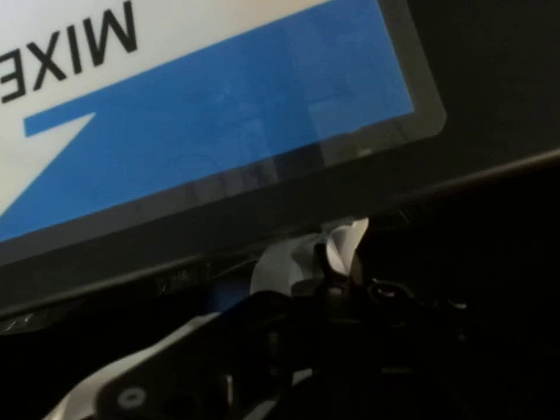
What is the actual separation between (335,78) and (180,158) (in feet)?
0.168

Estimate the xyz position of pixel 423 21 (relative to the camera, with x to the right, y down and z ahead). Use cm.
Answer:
(4.0, -5.2, 12.1)

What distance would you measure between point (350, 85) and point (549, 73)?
0.050m

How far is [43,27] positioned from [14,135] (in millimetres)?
38

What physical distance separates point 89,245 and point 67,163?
2.8 centimetres

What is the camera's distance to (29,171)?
5.43 inches

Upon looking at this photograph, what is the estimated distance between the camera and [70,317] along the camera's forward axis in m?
0.390

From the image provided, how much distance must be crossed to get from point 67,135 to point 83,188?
19mm

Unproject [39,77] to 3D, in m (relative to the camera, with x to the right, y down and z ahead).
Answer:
(-0.081, -0.044, 0.140)

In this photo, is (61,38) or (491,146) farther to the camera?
(61,38)

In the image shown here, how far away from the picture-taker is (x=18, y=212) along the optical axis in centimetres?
13.8

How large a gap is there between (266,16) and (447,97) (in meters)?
0.058

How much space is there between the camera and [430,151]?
0.117 metres

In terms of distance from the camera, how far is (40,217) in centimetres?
13.6

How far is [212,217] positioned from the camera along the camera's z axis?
4.95 inches

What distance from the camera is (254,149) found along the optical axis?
0.411 ft

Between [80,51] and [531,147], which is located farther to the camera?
[80,51]

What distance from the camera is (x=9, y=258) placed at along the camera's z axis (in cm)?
13.7

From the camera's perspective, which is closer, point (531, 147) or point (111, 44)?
point (531, 147)

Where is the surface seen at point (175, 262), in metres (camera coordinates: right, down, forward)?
(-0.031, 0.016, 0.127)

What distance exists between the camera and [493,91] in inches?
4.55
